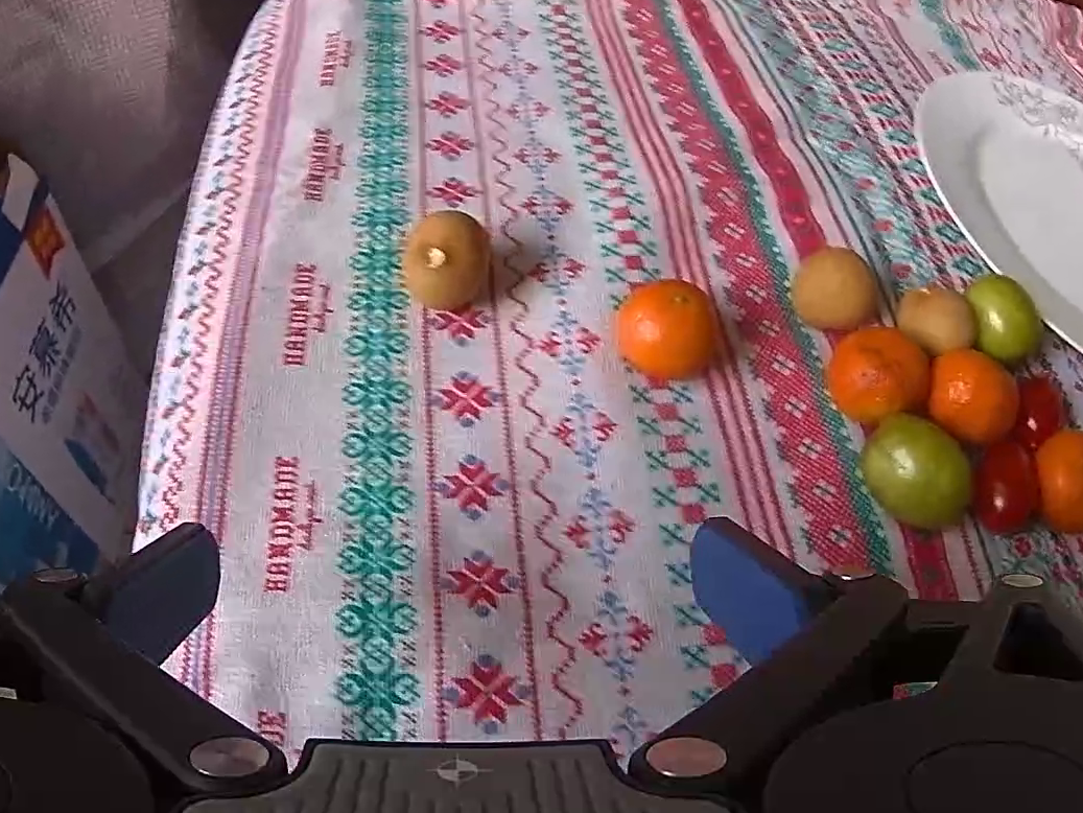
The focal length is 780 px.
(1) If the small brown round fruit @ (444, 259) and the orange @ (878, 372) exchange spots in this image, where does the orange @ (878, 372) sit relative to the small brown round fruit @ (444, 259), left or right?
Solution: Left
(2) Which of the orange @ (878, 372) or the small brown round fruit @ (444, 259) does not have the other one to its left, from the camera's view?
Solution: The small brown round fruit
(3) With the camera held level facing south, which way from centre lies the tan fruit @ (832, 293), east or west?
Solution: West
